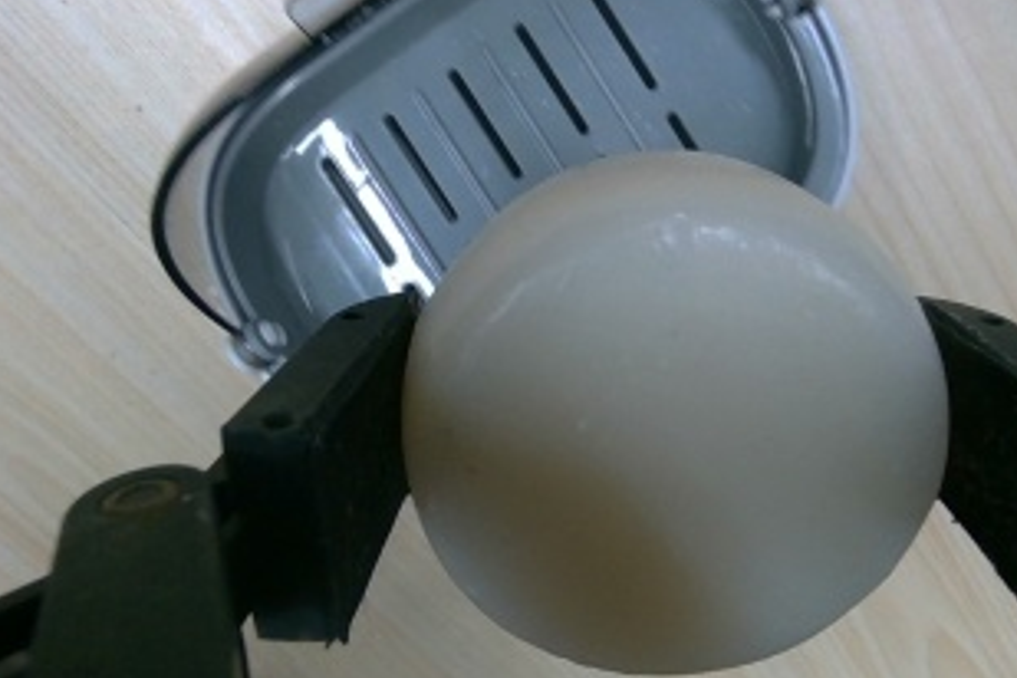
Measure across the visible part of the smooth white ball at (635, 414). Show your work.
Actual size ≈ 6.2 cm
Opposite edges: (406, 414), (946, 414)
Size in the image = 946 - 406 = 540 px
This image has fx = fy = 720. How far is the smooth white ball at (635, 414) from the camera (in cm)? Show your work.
Distance from the camera = focal length × actual size / size in the image = 720 × 6.2 / 540 = 8.3 cm
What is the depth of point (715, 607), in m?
0.08
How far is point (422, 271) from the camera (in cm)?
16.1
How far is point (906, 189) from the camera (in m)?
0.19
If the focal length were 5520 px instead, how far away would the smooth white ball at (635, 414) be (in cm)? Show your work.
Distance from the camera = focal length × actual size / size in the image = 5520 × 6.2 / 540 = 63.4 cm
